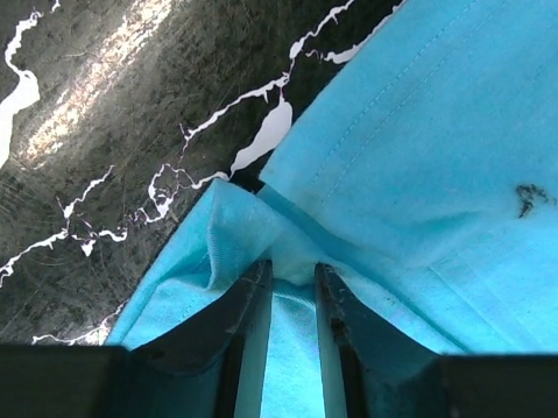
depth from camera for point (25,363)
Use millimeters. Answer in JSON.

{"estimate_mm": 34}

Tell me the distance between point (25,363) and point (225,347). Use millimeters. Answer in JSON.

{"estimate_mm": 50}

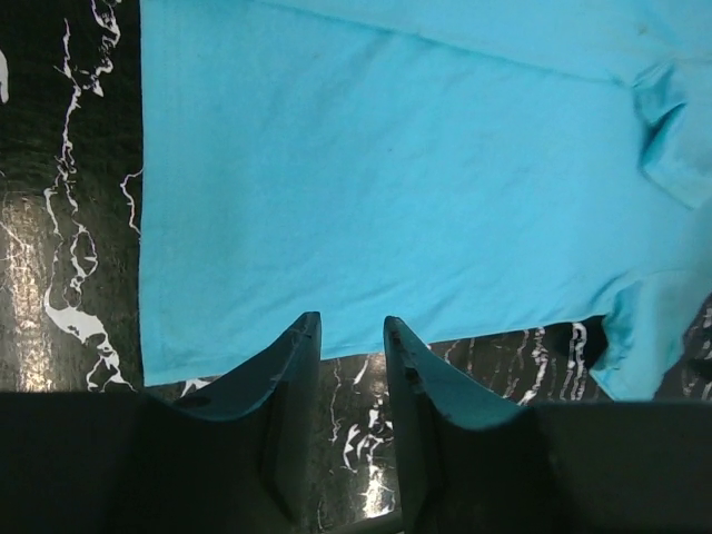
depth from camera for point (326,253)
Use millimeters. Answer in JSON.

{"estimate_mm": 277}

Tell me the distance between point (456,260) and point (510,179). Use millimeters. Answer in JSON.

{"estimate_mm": 76}

